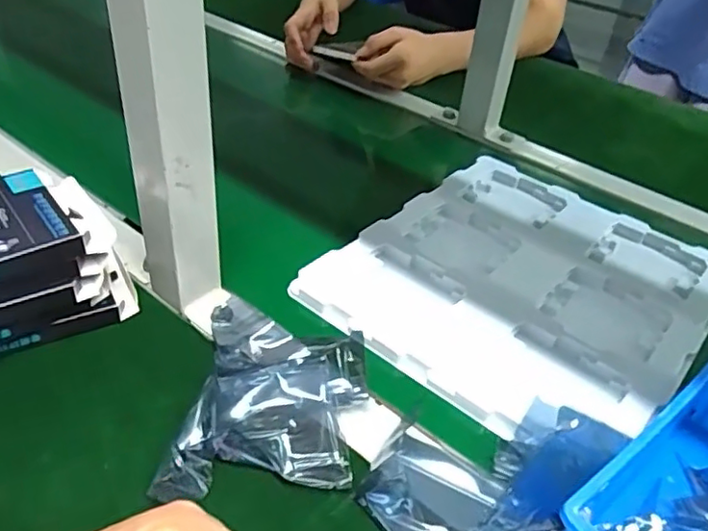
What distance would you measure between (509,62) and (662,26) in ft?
2.50

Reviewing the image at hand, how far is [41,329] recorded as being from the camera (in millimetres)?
430

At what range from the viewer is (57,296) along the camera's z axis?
1.357ft

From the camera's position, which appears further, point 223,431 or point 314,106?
point 314,106

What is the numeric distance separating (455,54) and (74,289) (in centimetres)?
63.2

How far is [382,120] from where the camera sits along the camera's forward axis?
0.88 meters

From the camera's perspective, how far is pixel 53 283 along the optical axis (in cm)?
40.6

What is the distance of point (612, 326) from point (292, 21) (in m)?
0.60

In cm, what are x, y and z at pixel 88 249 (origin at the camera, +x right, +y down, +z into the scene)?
(-17.9, -1.1, 41.4)

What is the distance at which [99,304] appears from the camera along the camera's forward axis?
0.45 m

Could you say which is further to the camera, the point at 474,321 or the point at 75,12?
the point at 75,12

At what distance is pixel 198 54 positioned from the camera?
372 millimetres

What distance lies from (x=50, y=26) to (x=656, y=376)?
3.540 feet

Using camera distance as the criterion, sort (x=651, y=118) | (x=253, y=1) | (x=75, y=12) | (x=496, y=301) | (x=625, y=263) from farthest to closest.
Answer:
(x=253, y=1) > (x=75, y=12) > (x=651, y=118) > (x=625, y=263) > (x=496, y=301)

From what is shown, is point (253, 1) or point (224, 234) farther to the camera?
point (253, 1)

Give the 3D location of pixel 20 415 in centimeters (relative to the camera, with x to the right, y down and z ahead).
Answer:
(-21.5, 9.7, 39.5)

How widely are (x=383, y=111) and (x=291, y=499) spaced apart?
24.71 inches

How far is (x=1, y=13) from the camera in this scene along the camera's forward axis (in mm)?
1154

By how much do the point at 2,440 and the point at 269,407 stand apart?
0.17 metres

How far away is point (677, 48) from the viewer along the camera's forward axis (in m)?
1.29

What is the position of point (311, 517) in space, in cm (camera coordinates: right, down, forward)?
(-2.5, 14.6, 35.6)

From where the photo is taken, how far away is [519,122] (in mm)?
798

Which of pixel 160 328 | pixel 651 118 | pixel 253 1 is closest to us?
pixel 160 328
